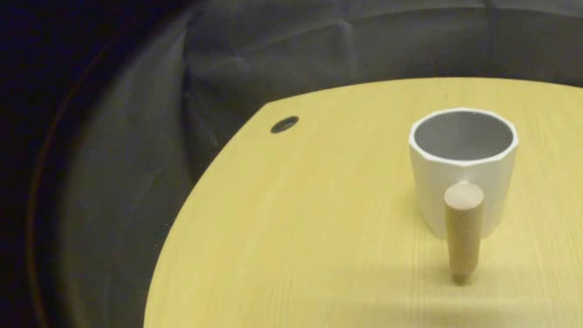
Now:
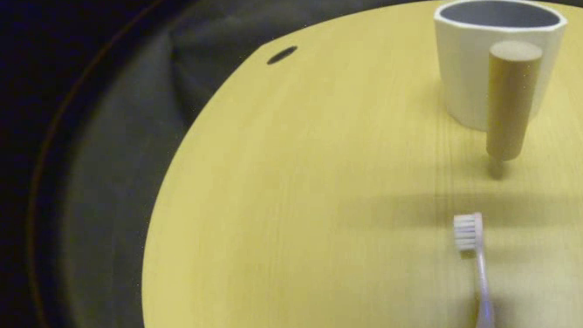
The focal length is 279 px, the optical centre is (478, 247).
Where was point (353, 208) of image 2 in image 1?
[339, 302]
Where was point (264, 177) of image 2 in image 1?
[264, 259]
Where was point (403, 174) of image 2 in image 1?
[382, 276]
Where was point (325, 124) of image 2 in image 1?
[319, 219]
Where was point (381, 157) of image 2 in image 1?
[365, 259]
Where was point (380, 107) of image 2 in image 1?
[367, 210]
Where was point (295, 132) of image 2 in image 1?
[293, 222]
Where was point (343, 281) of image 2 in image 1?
out of view
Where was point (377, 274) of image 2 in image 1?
out of view
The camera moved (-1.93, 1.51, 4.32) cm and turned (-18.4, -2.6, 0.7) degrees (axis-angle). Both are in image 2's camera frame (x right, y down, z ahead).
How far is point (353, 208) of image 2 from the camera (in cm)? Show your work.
Same point in image 1: (339, 302)
Lens distortion: too large to triangulate
Estimated depth ≈ 19.3 cm
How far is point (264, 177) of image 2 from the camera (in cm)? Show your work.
Same point in image 1: (264, 259)
Lens distortion: too large to triangulate
Estimated depth ≈ 20.4 cm
